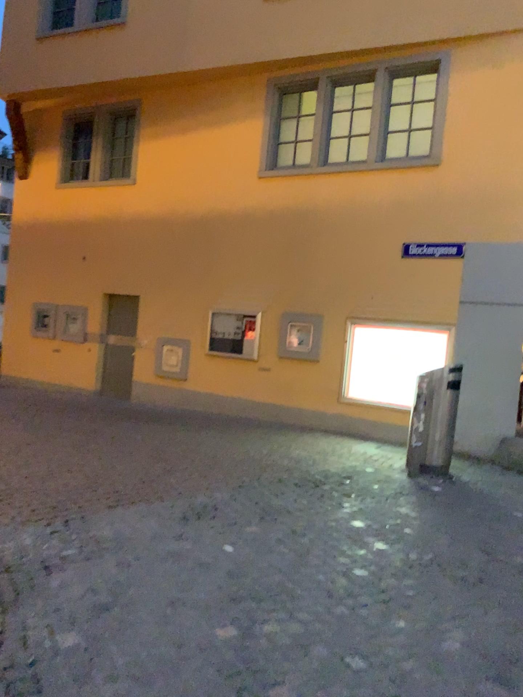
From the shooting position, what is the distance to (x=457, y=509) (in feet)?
16.3

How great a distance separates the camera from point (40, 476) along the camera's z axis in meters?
4.77

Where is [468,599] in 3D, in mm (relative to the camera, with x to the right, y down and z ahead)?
(1140, 1415, 3176)

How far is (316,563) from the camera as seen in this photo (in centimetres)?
347

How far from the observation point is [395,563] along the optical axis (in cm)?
359

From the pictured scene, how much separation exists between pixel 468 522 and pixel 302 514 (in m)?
1.36

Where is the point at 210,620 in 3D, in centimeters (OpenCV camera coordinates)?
(-23, 129, 267)

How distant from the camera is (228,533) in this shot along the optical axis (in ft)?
12.7

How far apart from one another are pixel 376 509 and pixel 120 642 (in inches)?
108

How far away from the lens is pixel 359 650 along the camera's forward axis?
2.53 meters

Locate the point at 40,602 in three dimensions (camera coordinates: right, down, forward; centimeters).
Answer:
(-103, 123, 272)

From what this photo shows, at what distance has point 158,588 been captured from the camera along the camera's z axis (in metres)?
2.96

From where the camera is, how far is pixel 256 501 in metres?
4.64

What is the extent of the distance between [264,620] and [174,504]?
5.99 feet

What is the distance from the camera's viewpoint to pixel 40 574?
3.01 metres
